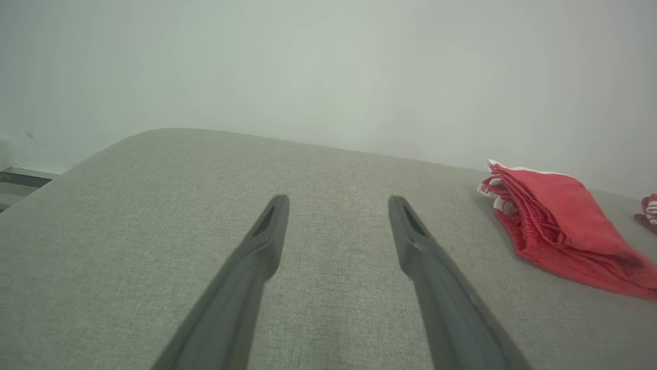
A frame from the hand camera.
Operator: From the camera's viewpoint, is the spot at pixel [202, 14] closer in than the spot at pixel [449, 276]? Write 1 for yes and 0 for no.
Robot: 0
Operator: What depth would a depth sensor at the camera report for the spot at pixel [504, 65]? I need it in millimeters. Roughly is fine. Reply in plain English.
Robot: 520mm from the camera.
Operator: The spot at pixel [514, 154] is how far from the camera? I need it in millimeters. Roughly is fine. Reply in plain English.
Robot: Close to 626mm.
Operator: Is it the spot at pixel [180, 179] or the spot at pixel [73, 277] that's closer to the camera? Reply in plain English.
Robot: That's the spot at pixel [73, 277].
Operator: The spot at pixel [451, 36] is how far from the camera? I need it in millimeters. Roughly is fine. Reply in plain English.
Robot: 496mm.
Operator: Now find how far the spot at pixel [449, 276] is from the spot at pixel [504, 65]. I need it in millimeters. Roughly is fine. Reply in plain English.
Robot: It's about 642mm.
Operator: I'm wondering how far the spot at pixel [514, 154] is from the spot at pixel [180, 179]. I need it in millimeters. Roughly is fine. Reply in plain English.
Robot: Around 736mm, point to point.
